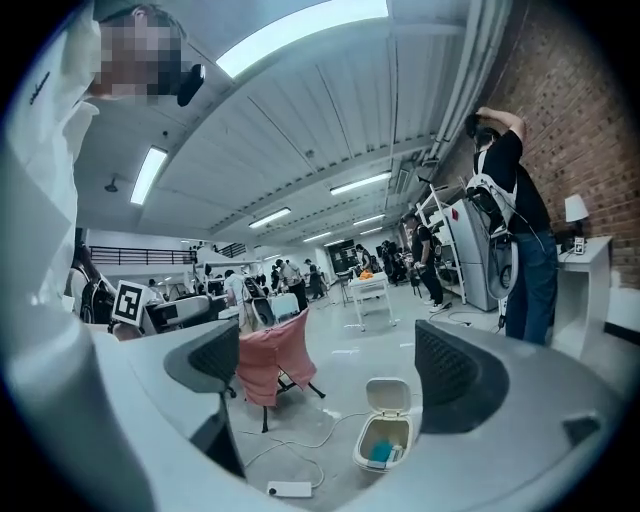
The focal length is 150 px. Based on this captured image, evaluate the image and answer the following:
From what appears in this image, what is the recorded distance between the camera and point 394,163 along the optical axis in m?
2.82

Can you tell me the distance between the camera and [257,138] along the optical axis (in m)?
1.63

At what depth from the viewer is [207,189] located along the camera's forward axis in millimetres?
2262

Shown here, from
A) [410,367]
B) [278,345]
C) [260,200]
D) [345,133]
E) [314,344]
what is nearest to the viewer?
[278,345]

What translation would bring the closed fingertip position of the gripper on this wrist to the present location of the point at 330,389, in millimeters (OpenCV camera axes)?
(69, 1273, 1020)

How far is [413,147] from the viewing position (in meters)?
2.10

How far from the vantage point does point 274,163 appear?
2.22 metres

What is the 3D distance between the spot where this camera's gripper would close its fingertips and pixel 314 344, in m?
2.54

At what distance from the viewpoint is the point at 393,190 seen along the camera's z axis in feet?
13.19

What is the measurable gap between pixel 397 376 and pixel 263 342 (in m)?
1.24

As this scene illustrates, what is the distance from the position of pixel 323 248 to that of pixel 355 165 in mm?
3180

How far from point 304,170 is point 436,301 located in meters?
3.31

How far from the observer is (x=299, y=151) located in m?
2.09

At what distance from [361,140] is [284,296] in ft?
12.85

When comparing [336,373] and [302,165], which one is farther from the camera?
[302,165]

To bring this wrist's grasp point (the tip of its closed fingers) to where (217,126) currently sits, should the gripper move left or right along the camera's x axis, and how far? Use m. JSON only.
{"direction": "left", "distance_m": 1.229}

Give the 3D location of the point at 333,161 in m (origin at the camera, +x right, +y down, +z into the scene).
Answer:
(0.174, -1.604, 2.516)

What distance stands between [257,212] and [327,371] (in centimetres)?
356.8

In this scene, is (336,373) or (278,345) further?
(336,373)

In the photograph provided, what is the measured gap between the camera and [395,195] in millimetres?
4194

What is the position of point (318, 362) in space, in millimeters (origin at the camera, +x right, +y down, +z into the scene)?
(-68, 1427, 1647)

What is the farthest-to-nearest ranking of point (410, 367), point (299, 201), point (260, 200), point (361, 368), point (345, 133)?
point (299, 201) > point (260, 200) > point (345, 133) > point (361, 368) > point (410, 367)

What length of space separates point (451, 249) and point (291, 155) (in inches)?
144.38

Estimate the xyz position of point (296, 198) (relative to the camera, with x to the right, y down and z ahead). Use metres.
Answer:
(-0.675, -1.264, 3.583)

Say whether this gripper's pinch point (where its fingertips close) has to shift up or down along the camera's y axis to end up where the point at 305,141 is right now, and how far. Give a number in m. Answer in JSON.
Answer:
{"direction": "up", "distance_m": 1.630}

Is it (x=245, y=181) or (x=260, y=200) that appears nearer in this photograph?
(x=245, y=181)

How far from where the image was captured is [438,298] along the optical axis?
2.13 metres
